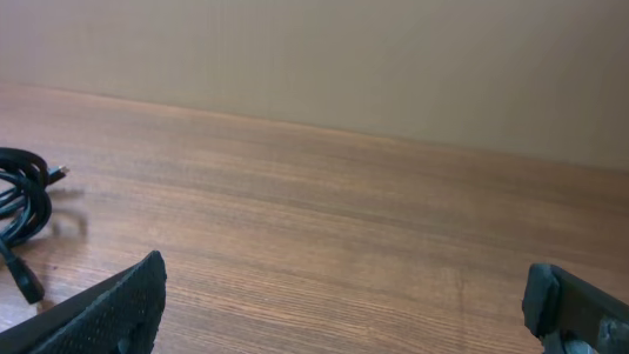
How far away along the pointing direction is the black plug located at (29, 285) from the gripper fingertips? Round it. Say it as you would aloud.
Fourteen centimetres.
In the left-right direction, how far is the black plug located at (29, 285) from the fingers? Round it. Say it as you would aloud.
Left by twenty-four centimetres.
How far above or below the gripper's pointing line does the black plug located at (29, 285) sit in the in-hand camera? Round it. Say it as you would aloud.
Down by fourteen centimetres.
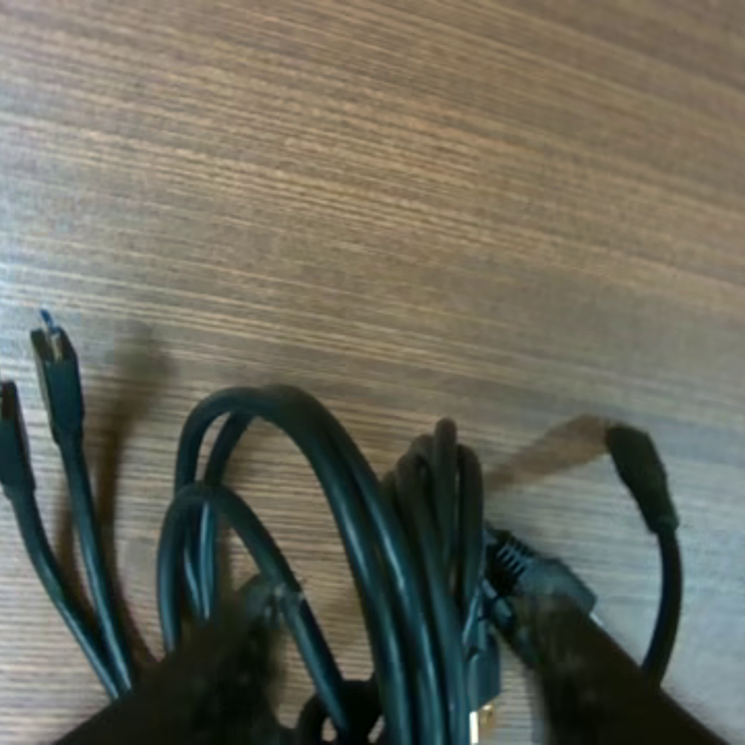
How far away along the pointing direction is the black plug located at (1, 404) from the gripper fingertips? Round it. Say it as you would aloud.
Eight centimetres.
In the left-right direction, how far is the black plug located at (1, 404) from the fingers? Round it. Say it as you would aloud.
Left by eleven centimetres.
